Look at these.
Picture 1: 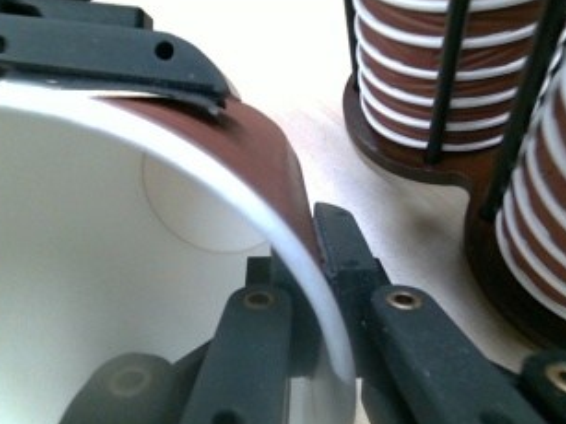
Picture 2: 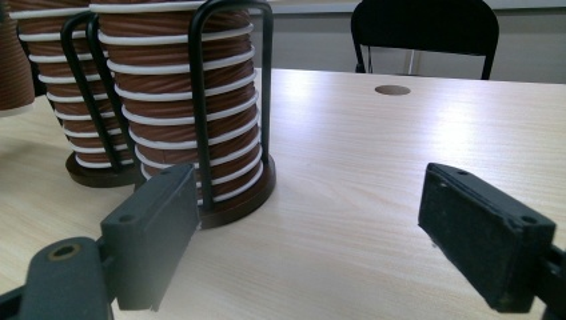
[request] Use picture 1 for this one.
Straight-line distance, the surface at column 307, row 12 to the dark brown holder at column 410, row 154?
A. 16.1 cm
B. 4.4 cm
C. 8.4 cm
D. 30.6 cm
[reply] A
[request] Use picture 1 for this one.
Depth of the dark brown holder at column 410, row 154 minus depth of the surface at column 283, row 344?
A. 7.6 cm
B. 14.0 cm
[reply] B
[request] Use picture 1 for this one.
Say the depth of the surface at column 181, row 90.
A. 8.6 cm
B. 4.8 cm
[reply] A
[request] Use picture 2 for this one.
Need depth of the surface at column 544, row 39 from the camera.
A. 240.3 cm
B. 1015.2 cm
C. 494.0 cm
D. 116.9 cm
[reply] D
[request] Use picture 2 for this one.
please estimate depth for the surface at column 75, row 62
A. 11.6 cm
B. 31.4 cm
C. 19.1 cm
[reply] C
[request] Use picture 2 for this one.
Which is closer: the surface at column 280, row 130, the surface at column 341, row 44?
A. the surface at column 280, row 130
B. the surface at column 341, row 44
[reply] A
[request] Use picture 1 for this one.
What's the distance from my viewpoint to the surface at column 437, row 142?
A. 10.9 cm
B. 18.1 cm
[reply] B
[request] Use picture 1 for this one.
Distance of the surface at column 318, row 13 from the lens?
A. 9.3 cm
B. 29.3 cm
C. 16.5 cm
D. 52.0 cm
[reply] B
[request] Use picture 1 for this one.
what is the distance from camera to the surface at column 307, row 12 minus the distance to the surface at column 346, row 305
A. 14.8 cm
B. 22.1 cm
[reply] B
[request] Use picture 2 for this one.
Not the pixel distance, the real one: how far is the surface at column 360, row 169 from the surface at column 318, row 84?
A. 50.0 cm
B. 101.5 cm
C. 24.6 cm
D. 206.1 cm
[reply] C
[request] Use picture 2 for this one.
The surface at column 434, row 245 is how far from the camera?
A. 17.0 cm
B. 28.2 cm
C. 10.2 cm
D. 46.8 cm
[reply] A
